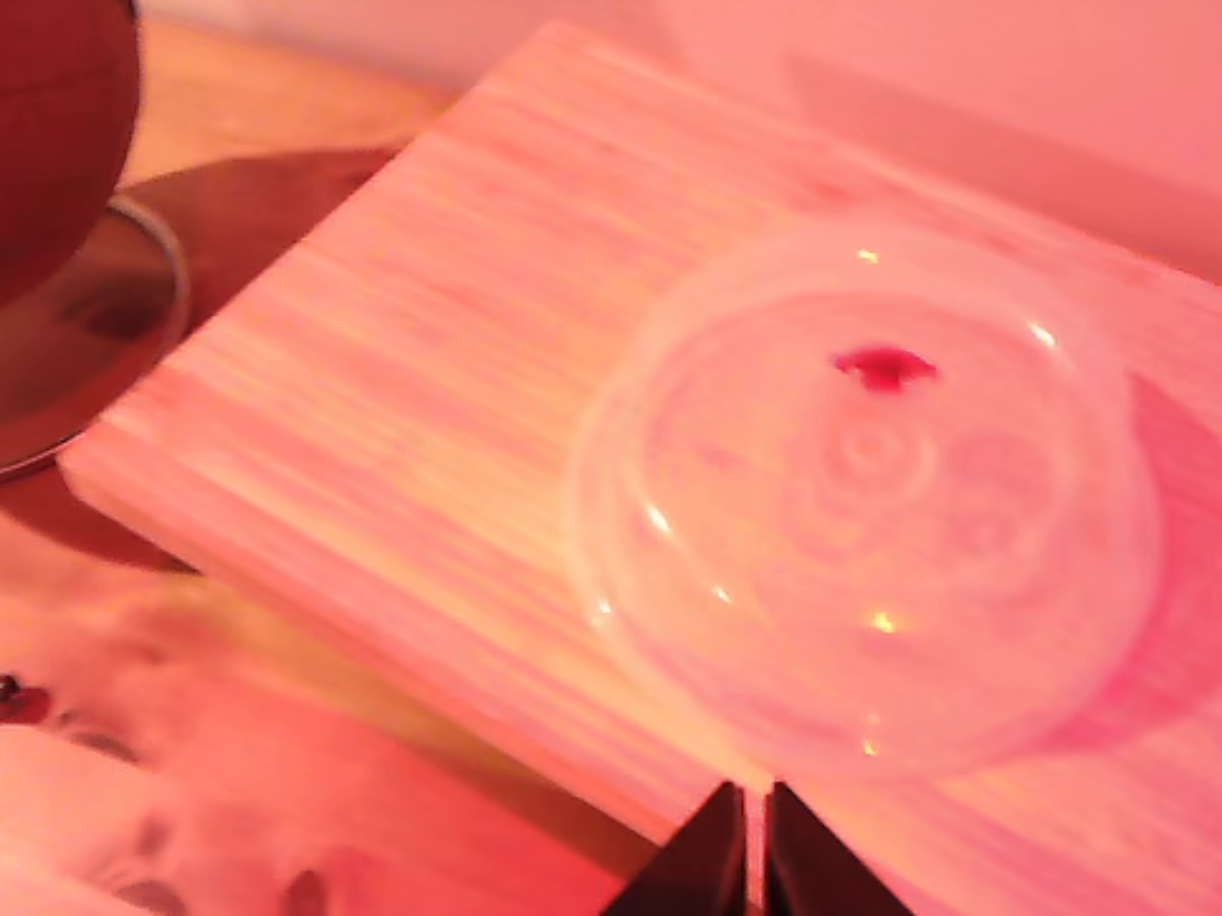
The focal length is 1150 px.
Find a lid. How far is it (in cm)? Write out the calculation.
Position in the image: (866, 497)
Edge pixels: (570, 499), (1157, 499)
Size in pixels = 1157 - 570 = 587 px
True size ≈ 18.7 cm
Distance = focal length × true size / size in pixels = 1150 × 18.7 / 587 = 36.6 cm
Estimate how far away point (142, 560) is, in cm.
52.1
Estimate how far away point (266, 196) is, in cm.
64.7
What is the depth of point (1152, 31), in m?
0.520
